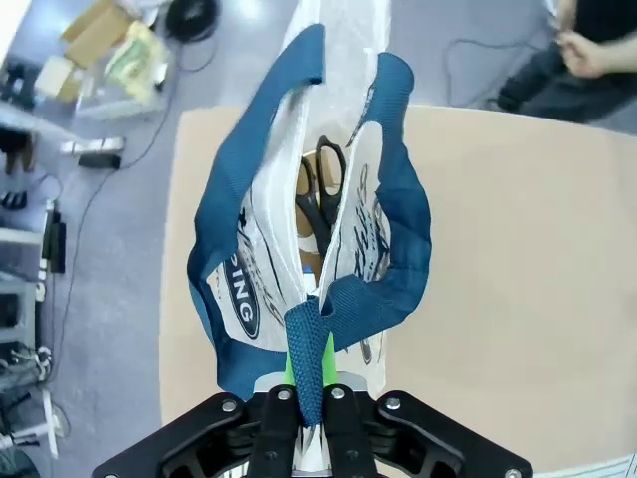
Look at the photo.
Question: At what distance from the camera does the spot at pixel (106, 300) appear in mm? Tell me briefly.
Answer: Somewhere near 1535 mm.

Question: Out of the spot at pixel (565, 154) and the spot at pixel (133, 257), which one is the farther away? Answer in a sentence.
Answer: That's the spot at pixel (133, 257).

Question: Looking at this photo, is the spot at pixel (242, 62) farther from the camera than the spot at pixel (534, 266)? (Y/N)
Answer: Y

Question: In this photo, does the spot at pixel (175, 199) lie less than 1000 mm from the point the shot was taken from? (Y/N)
Answer: Y

Question: how far away is the spot at pixel (518, 338) from the camera in this shot
(in mm) Tell me briefly.
Answer: About 479 mm from the camera.

Question: Distance from the spot at pixel (534, 266) to the spot at pixel (175, 199) in mm? Tell me briefly.
Answer: Close to 577 mm.

